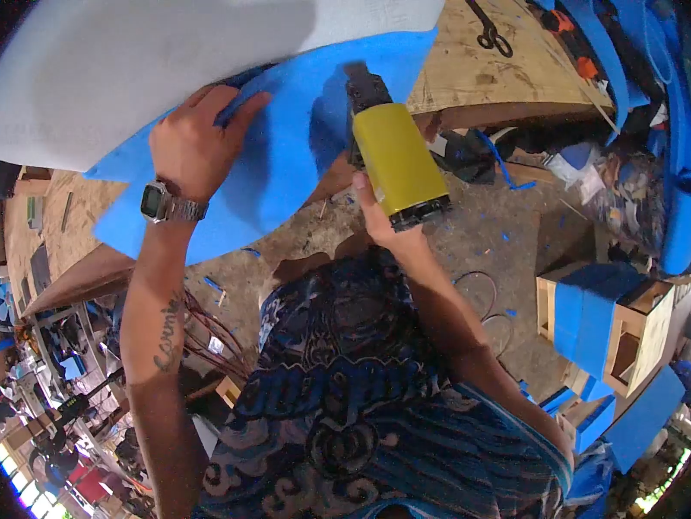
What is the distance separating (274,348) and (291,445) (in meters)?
0.13

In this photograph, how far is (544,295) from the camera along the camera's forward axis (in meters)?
1.24

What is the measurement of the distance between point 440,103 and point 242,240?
38.2cm

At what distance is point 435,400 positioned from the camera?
0.23 meters

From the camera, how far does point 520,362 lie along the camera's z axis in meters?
1.41

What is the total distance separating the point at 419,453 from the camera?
0.17 meters

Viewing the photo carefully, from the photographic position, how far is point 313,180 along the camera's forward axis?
353 mm

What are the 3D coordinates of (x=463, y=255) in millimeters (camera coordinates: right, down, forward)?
(614, -18, 1284)

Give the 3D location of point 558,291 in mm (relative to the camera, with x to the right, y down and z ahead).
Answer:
(1152, 176, 1089)

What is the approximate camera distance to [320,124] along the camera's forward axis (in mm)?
301

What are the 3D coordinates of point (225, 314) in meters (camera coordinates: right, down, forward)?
(-0.648, 0.298, 1.310)

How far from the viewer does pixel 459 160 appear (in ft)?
3.86

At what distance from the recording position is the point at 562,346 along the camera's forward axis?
110.3 cm

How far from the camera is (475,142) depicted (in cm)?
112.4
